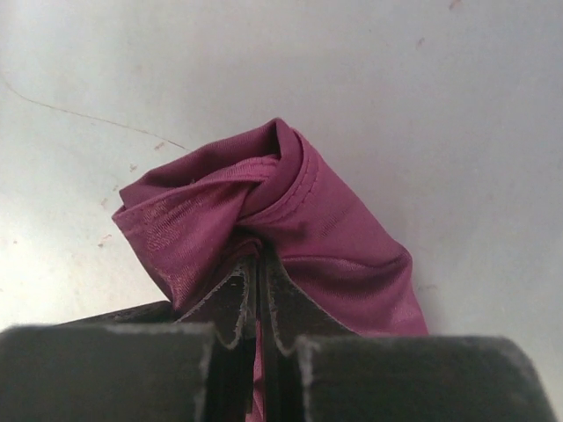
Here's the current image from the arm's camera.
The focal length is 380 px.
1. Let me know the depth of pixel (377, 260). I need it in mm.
That's 131 millimeters.
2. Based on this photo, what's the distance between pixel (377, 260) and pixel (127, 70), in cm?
Around 14.2 centimeters.
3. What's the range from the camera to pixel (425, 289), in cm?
That's 13.9 centimeters.
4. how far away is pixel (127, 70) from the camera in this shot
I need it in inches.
It's 6.9 inches away.
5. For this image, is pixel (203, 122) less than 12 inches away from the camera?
Yep.
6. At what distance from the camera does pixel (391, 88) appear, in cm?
About 13.6 centimeters from the camera.
